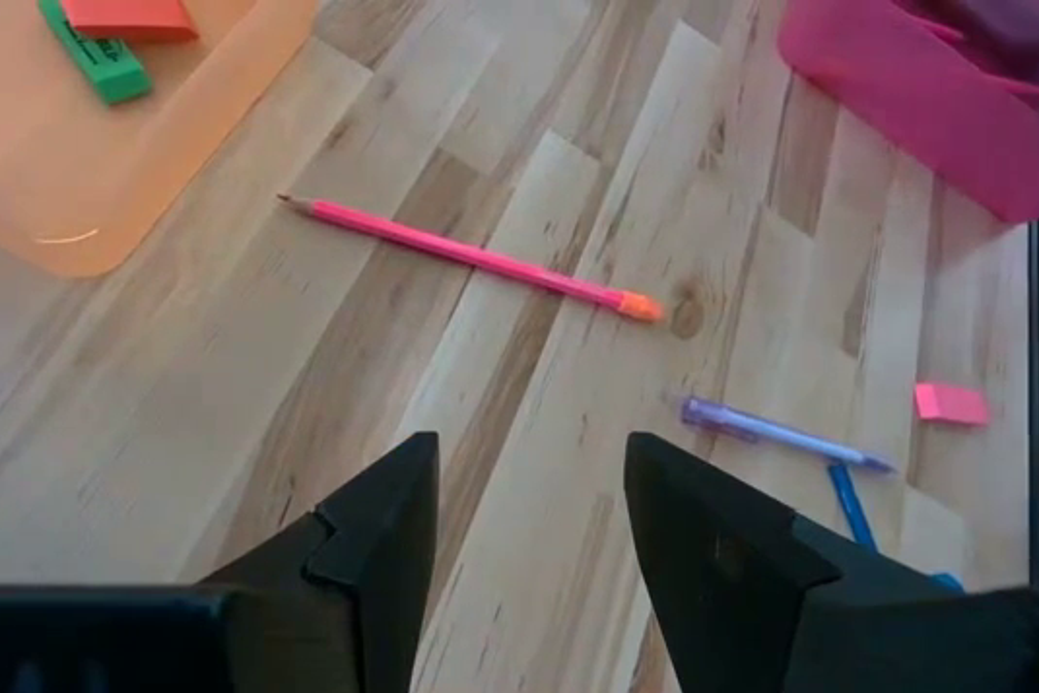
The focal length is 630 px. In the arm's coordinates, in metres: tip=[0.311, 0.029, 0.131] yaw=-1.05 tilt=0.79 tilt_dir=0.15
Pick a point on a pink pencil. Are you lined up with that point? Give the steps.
Pink pencil: at (639, 307)
Spot straight below the gripper: (382, 538)
Gap right in the picture ≈ 0.117 m
Gap up in the picture ≈ 0.112 m
Picture right, in the arm's axes = (cos(yaw), sin(yaw)) = (cos(-1.05), sin(-1.05)) = (0.498, -0.867)
Picture up, in the arm's axes = (-sin(yaw), cos(yaw)) = (0.867, 0.498)
Move = gap right * picture right + gap up * picture up = 0.117 * (0.498, -0.867) + 0.112 * (0.867, 0.498) = (0.155, -0.046) m
Target = tip + move = (0.311, 0.029) + (0.155, -0.046) = (0.466, -0.017) m
Distance to move = sqrt(0.155^2 + (-0.046)^2) = 0.162 m
Lined up (within 0.02 m)? 0.162 >= 0.02, so no
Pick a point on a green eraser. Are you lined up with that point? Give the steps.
Green eraser: at (107, 65)
Spot straight below the gripper: (382, 538)
Gap right in the picture ≈ -0.126 m
Gap up in the picture ≈ 0.178 m
Picture right, in the arm's axes = (cos(yaw), sin(yaw)) = (cos(-1.05), sin(-1.05)) = (0.498, -0.867)
Picture up, in the arm's axes = (-sin(yaw), cos(yaw)) = (0.867, 0.498)
Move = gap right * picture right + gap up * picture up = -0.126 * (0.498, -0.867) + 0.178 * (0.867, 0.498) = (0.092, 0.198) m
Target = tip + move = (0.311, 0.029) + (0.092, 0.198) = (0.403, 0.227) m
Distance to move = sqrt(0.092^2 + 0.198^2) = 0.218 m
Lined up (within 0.02 m)? 0.218 >= 0.02, so no
